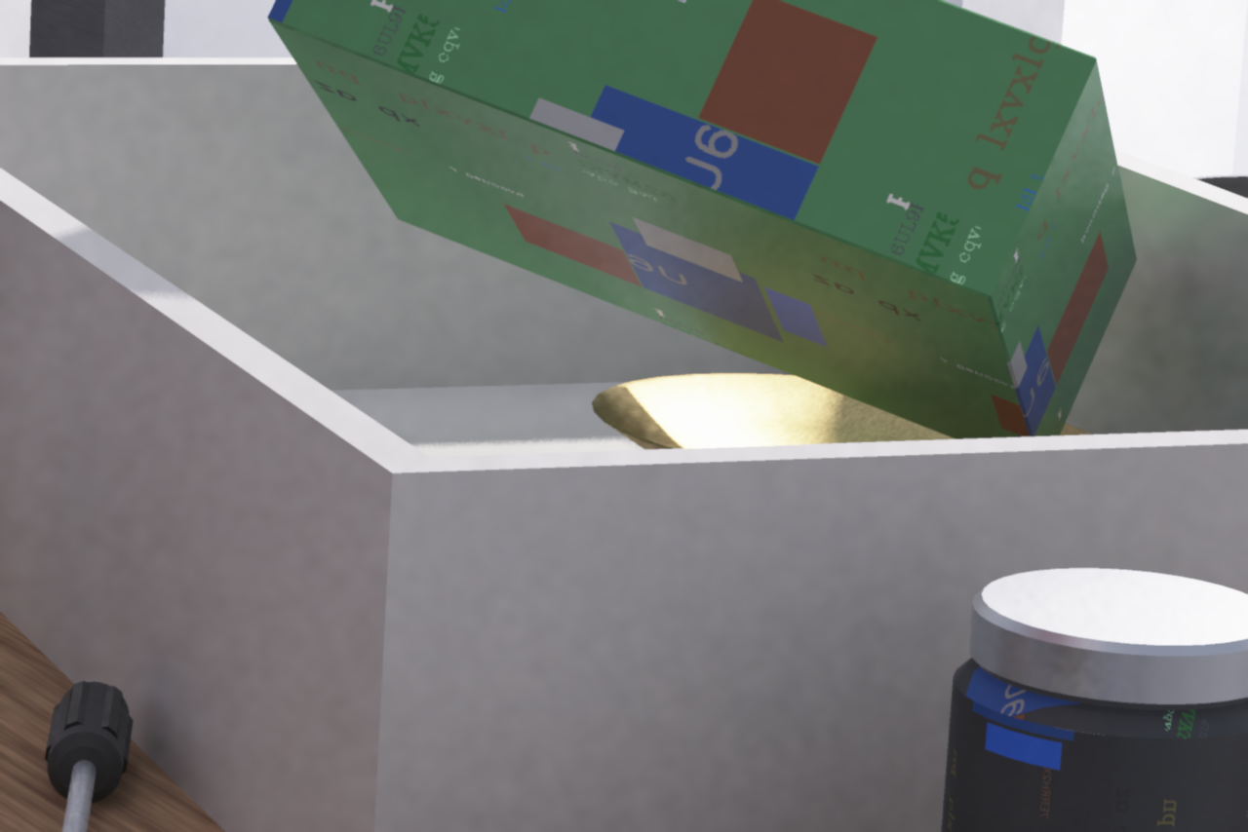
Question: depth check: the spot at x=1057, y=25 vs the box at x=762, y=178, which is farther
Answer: When the spot at x=1057, y=25 and the box at x=762, y=178 are compared by camera distance, the farther is the spot at x=1057, y=25.

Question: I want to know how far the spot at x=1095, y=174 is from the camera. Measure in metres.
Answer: The depth of the spot at x=1095, y=174 is 1.48 metres.

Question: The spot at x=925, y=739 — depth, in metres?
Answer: The spot at x=925, y=739 sits 1.21 metres from the camera.

